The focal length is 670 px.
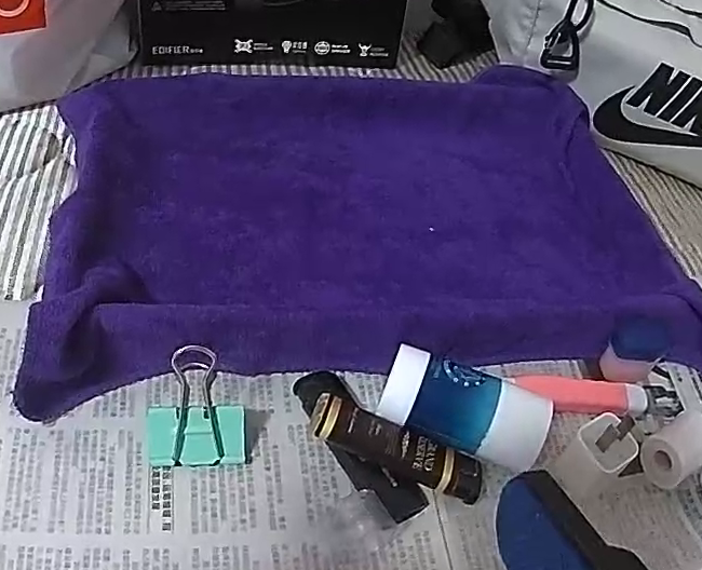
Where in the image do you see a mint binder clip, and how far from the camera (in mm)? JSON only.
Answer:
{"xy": [196, 433], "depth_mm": 270}

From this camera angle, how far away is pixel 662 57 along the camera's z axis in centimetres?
42.4

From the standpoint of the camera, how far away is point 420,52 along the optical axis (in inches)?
22.40

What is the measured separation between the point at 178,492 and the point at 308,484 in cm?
5.6

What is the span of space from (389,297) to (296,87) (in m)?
0.170

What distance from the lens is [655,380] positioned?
34.4cm

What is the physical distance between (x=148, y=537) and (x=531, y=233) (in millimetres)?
284

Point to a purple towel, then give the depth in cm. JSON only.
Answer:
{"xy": [341, 206], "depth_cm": 39.6}

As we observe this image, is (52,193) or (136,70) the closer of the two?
(52,193)

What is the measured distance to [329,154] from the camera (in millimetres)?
431

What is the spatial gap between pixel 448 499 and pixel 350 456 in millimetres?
49

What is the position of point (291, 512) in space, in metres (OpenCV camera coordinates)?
(-0.023, 0.095, 0.266)

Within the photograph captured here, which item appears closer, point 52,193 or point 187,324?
point 187,324

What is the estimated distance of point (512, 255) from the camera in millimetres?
389

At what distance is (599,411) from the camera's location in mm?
321

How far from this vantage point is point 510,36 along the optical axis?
1.564 feet

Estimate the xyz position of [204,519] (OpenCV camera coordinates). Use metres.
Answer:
(-0.058, 0.098, 0.257)

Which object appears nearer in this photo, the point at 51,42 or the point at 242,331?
the point at 242,331

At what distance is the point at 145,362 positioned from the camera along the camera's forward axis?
0.965ft
